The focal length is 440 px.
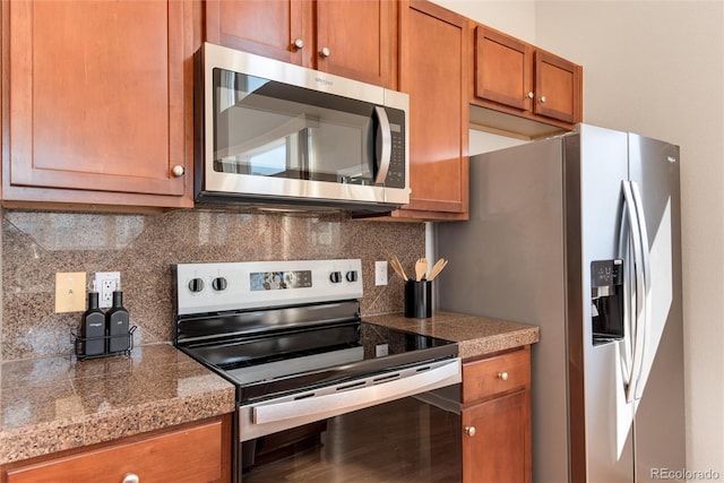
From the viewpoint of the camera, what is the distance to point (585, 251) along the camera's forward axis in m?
1.63

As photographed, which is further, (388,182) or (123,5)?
(388,182)

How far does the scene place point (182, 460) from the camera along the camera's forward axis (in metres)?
0.99

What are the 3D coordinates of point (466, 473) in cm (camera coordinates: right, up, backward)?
(37, -81, -155)

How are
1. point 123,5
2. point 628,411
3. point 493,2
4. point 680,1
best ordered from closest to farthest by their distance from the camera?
point 123,5, point 628,411, point 680,1, point 493,2

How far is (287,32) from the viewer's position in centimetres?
149

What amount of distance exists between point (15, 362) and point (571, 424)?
6.13 feet

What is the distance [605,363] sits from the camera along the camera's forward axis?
168 centimetres

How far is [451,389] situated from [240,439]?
2.50 feet

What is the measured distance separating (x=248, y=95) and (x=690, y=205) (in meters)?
2.07

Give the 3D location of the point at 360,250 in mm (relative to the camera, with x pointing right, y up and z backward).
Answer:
(-8, -42, -2049)

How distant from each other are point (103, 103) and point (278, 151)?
49cm

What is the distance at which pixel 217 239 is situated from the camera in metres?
1.67

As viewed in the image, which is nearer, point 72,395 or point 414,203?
point 72,395

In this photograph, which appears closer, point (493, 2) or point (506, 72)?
point (506, 72)

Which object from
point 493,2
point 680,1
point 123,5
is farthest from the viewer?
point 493,2

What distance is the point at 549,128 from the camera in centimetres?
256

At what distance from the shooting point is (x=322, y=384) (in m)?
1.18

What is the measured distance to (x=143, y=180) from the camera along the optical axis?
123 cm

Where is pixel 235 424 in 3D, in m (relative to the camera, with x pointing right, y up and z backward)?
(-0.30, -0.44, -1.05)

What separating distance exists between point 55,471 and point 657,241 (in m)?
2.24

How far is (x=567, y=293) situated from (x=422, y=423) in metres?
0.75

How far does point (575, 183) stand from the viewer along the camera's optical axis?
1.66 metres
